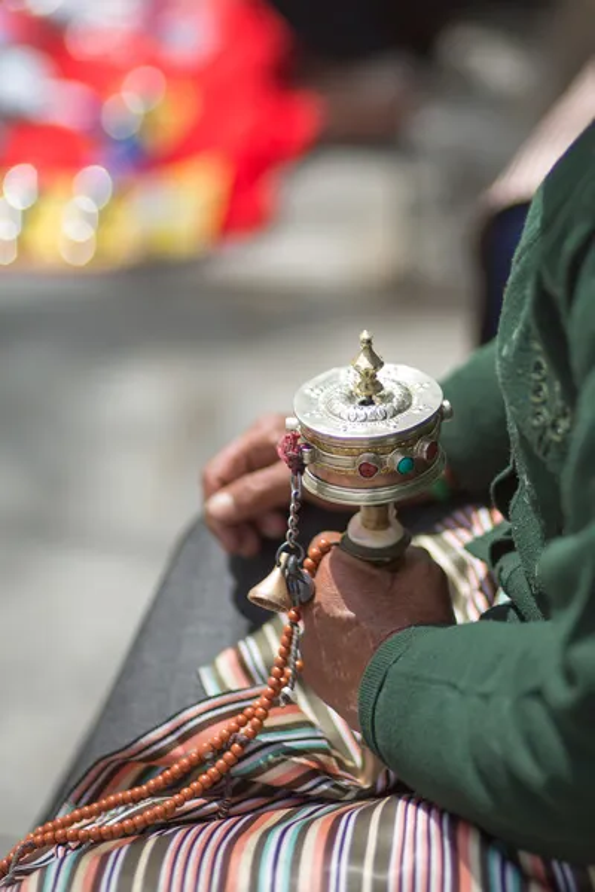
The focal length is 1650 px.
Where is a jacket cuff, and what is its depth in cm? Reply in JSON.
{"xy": [380, 677], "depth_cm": 90.5}
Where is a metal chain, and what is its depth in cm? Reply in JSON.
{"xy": [293, 522], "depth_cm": 95.8}
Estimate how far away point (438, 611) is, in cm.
96.0
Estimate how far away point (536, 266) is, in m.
0.829
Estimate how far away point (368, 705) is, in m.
0.907
